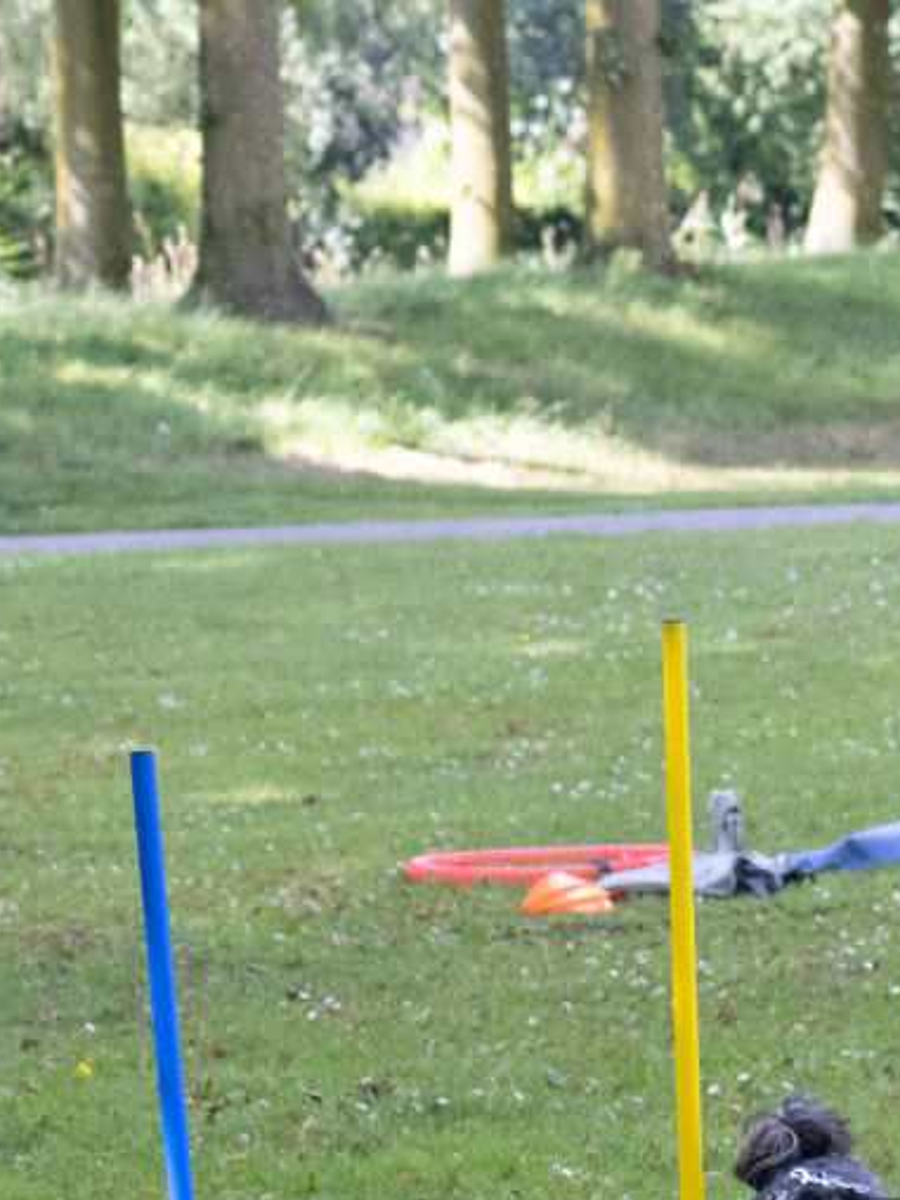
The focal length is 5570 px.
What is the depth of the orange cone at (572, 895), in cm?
1734.4
